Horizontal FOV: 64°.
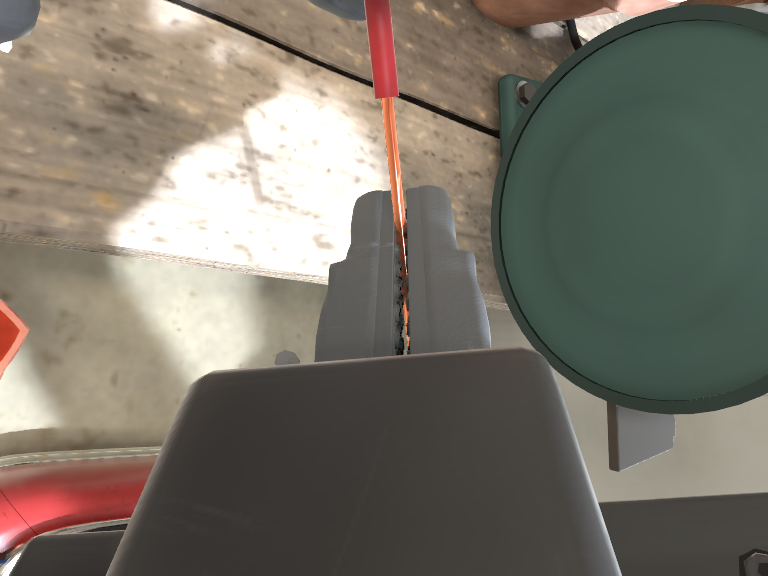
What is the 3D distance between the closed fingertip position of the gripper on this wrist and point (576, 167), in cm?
11.8

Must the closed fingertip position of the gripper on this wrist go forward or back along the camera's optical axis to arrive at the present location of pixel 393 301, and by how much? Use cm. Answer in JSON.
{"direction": "back", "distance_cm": 5.0}

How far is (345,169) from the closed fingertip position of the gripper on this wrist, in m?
0.17

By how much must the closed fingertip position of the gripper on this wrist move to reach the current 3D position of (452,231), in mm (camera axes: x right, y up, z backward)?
(11, -7, 25)

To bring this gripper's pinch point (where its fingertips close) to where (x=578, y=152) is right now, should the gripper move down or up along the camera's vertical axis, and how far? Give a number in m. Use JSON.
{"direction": "up", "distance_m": 0.037}

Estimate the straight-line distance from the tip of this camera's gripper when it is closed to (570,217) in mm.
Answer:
116

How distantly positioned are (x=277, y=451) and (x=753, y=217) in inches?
8.31

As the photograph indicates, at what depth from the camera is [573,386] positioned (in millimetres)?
1333

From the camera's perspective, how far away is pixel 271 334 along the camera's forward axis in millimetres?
1328

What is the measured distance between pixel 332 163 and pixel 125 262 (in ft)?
3.06

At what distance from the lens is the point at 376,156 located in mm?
345

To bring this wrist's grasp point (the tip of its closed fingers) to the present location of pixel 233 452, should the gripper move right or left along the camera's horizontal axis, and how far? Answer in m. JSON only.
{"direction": "left", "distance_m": 0.016}

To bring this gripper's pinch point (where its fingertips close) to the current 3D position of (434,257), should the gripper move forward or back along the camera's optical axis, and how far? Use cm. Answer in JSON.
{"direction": "back", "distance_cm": 4.0}

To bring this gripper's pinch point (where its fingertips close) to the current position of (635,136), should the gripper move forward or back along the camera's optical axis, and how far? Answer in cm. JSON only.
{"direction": "forward", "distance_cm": 6.5}

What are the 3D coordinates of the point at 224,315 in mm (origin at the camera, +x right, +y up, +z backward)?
(-331, -57, -1261)

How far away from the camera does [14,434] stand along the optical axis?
102.4cm

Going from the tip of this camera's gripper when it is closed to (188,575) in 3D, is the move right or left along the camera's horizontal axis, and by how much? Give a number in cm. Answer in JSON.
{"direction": "left", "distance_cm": 1.7}

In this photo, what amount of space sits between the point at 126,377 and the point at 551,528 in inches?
47.90

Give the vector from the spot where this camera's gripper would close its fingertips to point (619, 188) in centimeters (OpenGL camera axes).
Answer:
(8.7, 1.9, -7.1)

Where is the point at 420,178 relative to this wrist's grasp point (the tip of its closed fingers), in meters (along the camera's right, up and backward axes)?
(0.017, 0.046, -0.199)
